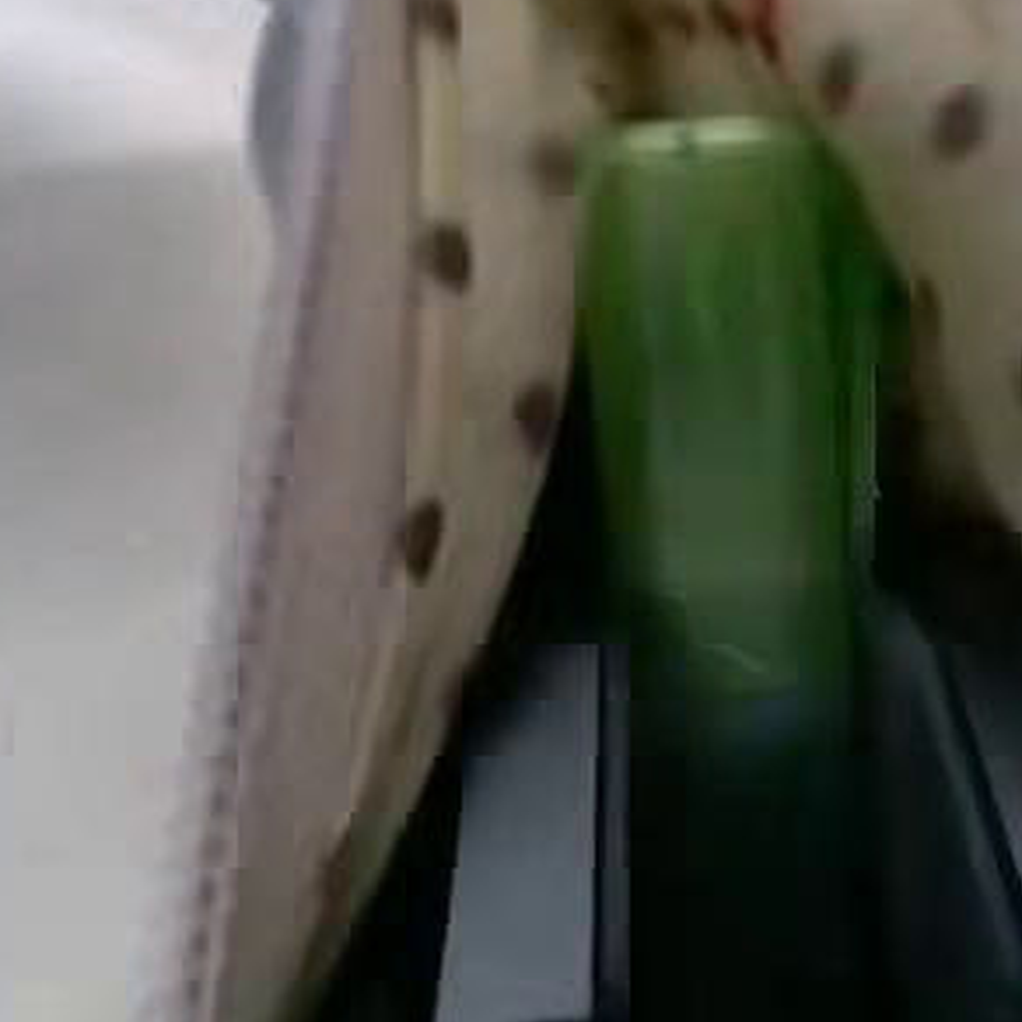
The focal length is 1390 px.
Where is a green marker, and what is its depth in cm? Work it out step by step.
Position in the image: (729, 551)
Edge pixels: (735, 117), (735, 701)
Apparent size = 701 − 117 = 584 px
True size ≈ 3.1 cm
Distance from the camera = focal length × true size / apparent size = 1390 × 3.1 / 584 = 7.4 cm
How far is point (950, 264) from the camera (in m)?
0.069
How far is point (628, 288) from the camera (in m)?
0.074
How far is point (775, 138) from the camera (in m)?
0.074
